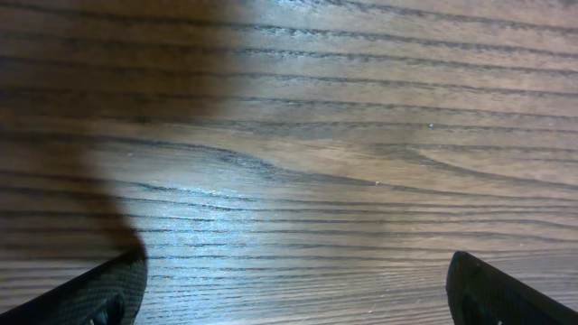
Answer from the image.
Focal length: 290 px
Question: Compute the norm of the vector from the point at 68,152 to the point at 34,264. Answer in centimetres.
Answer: 4.1 cm

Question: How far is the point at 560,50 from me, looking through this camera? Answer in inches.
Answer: 4.1 in

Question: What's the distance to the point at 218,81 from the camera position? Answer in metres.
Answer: 0.079 m

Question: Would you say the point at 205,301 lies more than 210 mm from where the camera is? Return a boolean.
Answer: false

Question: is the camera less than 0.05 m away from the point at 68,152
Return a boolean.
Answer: false

